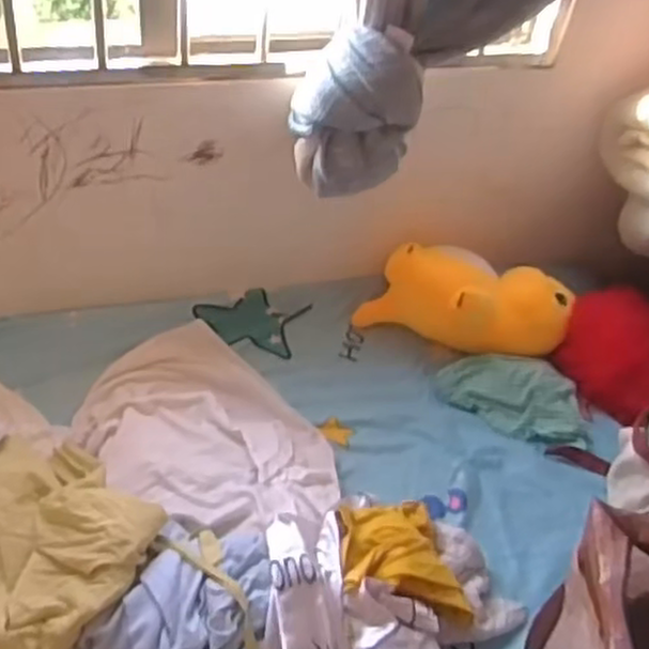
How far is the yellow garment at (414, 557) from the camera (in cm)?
102.7
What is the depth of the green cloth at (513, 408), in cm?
124.3
